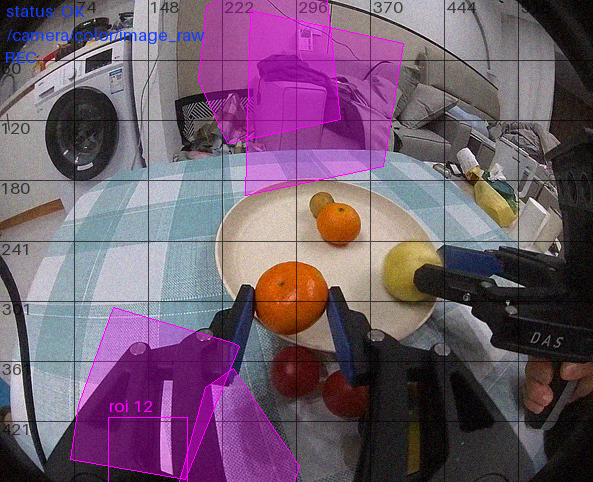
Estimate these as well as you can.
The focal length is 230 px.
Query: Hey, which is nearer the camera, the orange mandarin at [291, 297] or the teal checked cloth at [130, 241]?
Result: The orange mandarin is the nearer one.
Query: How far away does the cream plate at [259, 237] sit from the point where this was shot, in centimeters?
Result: The depth is 21.0cm.
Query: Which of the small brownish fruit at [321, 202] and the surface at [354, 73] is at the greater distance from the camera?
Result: the surface at [354, 73]
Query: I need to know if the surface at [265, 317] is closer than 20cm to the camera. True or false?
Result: true
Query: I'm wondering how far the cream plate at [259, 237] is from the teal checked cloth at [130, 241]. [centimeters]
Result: About 14.3cm, straight-line.
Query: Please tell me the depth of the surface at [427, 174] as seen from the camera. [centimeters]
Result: 38.0cm, roughly.
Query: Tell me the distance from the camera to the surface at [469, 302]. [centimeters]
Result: Roughly 9.5cm from the viewpoint.
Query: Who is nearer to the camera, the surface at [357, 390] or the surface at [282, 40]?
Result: Looks like the surface at [357, 390].
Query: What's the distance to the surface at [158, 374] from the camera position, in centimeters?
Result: About 6.1cm.
